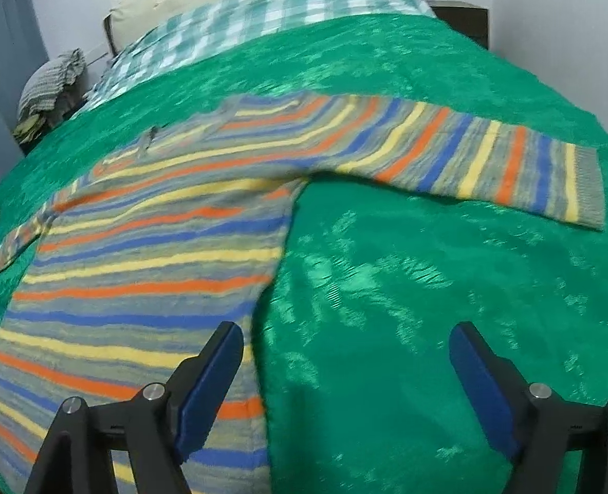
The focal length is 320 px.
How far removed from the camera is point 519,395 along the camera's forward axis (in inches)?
2.43

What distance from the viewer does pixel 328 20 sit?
2.678 ft

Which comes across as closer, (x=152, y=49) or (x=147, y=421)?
(x=147, y=421)

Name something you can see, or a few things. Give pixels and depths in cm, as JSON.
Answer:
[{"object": "striped knit jumper", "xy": [150, 259], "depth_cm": 22.7}]

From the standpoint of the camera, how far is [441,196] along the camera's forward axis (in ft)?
0.650

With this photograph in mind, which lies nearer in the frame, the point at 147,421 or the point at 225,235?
the point at 147,421

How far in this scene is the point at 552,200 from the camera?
0.539ft

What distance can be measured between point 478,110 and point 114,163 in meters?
0.454

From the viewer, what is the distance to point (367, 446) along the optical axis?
11.8cm

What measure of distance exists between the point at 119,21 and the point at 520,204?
204.1 cm

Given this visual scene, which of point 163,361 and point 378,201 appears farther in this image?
point 378,201

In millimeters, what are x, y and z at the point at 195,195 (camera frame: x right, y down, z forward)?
(-95, -44, 261)

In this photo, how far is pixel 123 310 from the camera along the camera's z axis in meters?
0.200

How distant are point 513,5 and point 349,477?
1841 millimetres

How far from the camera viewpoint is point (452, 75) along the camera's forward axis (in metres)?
0.318

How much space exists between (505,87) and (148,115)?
0.559 metres

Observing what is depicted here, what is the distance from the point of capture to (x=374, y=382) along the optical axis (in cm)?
13.8

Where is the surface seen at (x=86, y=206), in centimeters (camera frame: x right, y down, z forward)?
(-26.6, -4.6, 31.6)
